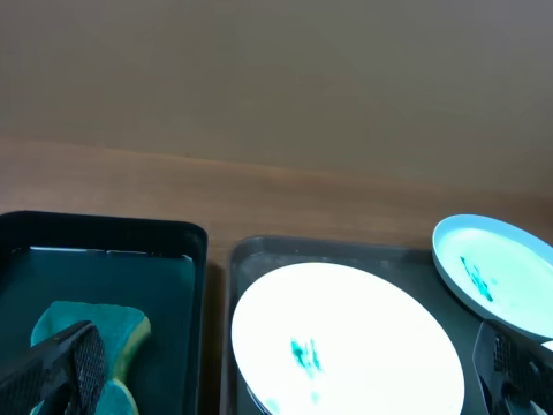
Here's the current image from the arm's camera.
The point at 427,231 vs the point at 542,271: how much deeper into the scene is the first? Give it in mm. 84
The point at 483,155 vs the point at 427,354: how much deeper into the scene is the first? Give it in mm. 343
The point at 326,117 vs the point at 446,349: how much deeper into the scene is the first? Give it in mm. 286
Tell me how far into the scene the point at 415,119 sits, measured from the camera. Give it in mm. 604
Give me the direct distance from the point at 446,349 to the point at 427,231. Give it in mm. 247
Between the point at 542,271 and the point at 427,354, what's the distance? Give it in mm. 241
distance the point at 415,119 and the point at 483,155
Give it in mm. 158
